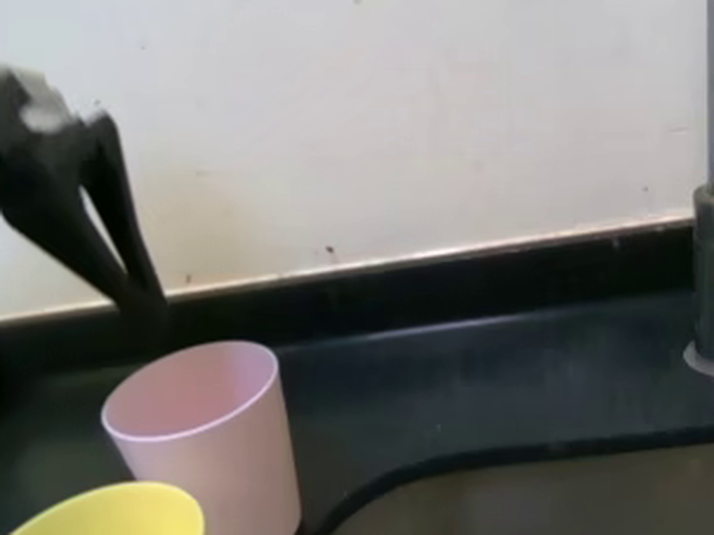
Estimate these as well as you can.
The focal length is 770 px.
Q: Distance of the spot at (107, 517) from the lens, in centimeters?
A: 27.2 centimeters
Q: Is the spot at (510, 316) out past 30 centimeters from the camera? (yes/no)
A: yes
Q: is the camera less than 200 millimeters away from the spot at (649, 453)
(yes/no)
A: no
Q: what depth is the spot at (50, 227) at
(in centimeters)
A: 25.7 centimeters
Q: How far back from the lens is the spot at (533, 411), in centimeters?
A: 40.1 centimeters
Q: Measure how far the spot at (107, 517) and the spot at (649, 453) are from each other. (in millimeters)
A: 252 millimeters
